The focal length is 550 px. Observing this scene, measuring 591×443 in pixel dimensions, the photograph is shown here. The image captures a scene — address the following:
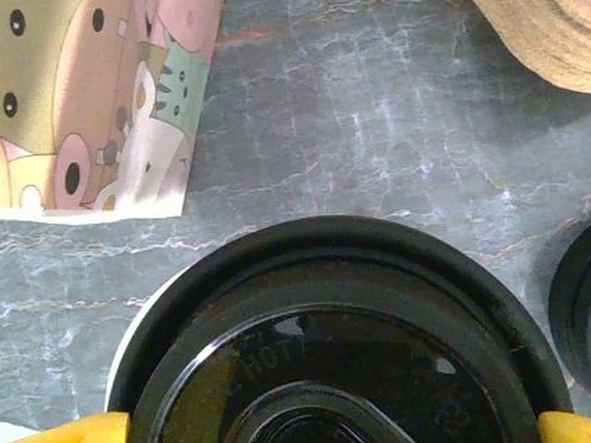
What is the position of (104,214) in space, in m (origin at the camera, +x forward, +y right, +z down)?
(0.179, -0.061, -0.002)

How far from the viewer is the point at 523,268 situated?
0.723ft

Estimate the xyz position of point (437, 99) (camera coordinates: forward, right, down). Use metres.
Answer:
(0.226, 0.060, -0.051)

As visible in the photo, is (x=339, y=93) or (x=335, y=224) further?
(x=339, y=93)

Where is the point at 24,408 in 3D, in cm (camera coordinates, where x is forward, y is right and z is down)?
(25.7, -12.5, 8.7)

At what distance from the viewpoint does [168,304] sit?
0.10m

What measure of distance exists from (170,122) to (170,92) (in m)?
0.01

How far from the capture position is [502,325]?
0.10 m

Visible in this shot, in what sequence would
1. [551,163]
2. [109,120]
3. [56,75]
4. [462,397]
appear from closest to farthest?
[462,397] < [56,75] < [109,120] < [551,163]

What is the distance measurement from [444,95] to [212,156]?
0.10m

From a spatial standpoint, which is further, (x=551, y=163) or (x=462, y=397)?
(x=551, y=163)

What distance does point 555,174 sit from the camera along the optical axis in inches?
8.60

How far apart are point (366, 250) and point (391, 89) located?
14.8cm

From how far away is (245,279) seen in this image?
0.322 feet

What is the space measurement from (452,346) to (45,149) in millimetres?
111

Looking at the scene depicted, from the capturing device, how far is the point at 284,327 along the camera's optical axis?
8.5cm

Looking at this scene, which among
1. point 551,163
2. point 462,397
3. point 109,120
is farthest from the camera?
point 551,163

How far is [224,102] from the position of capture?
0.24 metres

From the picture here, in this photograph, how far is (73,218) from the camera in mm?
164

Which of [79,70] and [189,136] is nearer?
[79,70]

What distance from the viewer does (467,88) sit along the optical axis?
22.4 cm

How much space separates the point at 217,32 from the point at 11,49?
0.428 ft

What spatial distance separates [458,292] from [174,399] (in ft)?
0.17
